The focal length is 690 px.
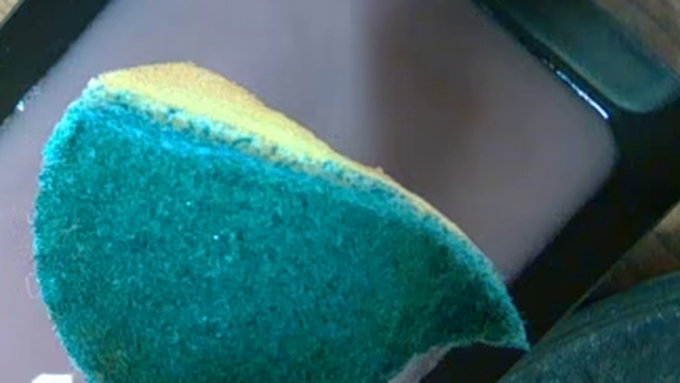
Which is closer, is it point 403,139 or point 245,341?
point 245,341

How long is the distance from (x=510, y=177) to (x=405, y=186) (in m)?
0.04

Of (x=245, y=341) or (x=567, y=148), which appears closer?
(x=245, y=341)

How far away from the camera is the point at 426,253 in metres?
0.07

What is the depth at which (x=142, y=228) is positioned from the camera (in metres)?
0.07

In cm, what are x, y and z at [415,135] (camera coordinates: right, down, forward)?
(2.5, -1.9, 25.0)

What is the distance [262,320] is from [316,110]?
184mm

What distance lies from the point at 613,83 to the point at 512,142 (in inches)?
1.38

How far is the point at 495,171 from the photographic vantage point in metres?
0.25

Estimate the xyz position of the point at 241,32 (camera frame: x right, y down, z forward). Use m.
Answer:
(-0.036, -0.056, 0.245)

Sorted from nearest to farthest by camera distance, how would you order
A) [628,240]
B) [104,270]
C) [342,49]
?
[104,270], [628,240], [342,49]

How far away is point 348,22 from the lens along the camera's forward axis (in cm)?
24.9

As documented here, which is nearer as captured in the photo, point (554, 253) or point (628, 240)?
point (628, 240)

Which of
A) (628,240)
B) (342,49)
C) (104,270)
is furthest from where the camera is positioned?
(342,49)

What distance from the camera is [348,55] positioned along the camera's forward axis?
0.25 metres

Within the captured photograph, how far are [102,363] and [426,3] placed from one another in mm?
207

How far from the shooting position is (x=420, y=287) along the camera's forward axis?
7.3 cm

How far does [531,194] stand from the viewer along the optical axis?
0.832 feet

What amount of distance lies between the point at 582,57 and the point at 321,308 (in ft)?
0.66

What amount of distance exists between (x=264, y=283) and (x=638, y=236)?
0.18 meters

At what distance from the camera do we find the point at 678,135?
0.23 meters

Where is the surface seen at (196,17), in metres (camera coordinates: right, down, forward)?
(-0.051, -0.062, 0.243)

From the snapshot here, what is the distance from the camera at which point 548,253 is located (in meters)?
0.25
